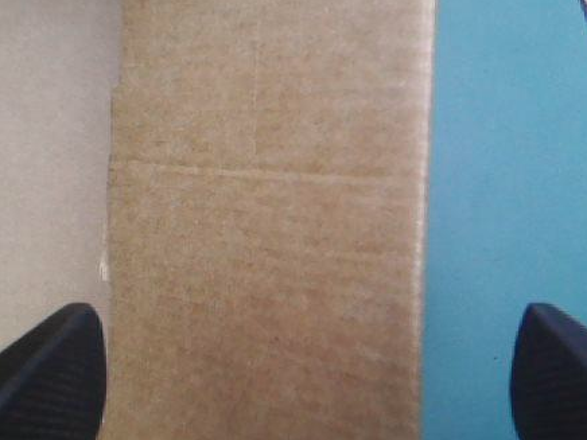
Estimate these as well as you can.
Q1. How far from the camera would you say the surface at x=484, y=246 is? Use a full sentence.
A1. As far as I can tell, the surface at x=484, y=246 is 25.8 cm from the camera.

Q2. Determine whether the surface at x=462, y=408 is positioned farther from the camera than the surface at x=39, y=355. Return a boolean.
A2. True

Q3. Farther one, the surface at x=582, y=151 or the surface at x=524, y=373? Use a full sentence.
A3. Of the surface at x=582, y=151 and the surface at x=524, y=373, the one with the larger depth is the surface at x=582, y=151.

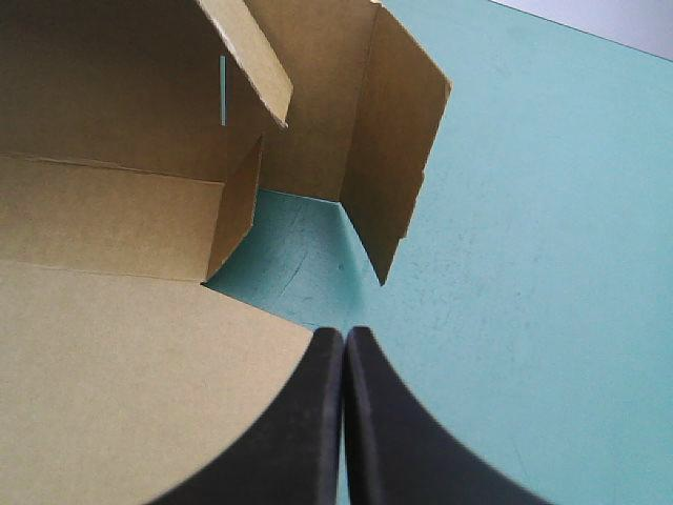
Q4. How far from the camera would you say the surface at x=577, y=102 is? Use a full sentence.
A4. As far as I can tell, the surface at x=577, y=102 is 57.2 cm from the camera.

Q5. Determine whether the box seen at x=105, y=210 is positioned farther from the camera than the surface at x=641, y=55. Return a boolean.
A5. False

Q6. Farther one, the surface at x=313, y=112 or the surface at x=467, y=38? Use a full sentence.
A6. Of the surface at x=313, y=112 and the surface at x=467, y=38, the one with the larger depth is the surface at x=467, y=38.

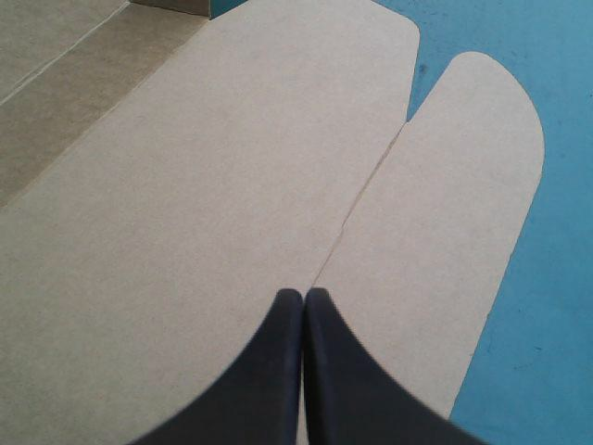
Q7. How far from the camera would you say the lid seen at x=186, y=213 is? Use a full sentence.
A7. As far as I can tell, the lid seen at x=186, y=213 is 30.0 cm from the camera.

Q8. Determine whether the surface at x=265, y=397 is positioned farther from the camera than the surface at x=292, y=309. Return a boolean.
A8. False

Q9. Farther one, the surface at x=205, y=354 or the surface at x=271, y=125? Use a full sentence.
A9. Of the surface at x=205, y=354 and the surface at x=271, y=125, the one with the larger depth is the surface at x=271, y=125.

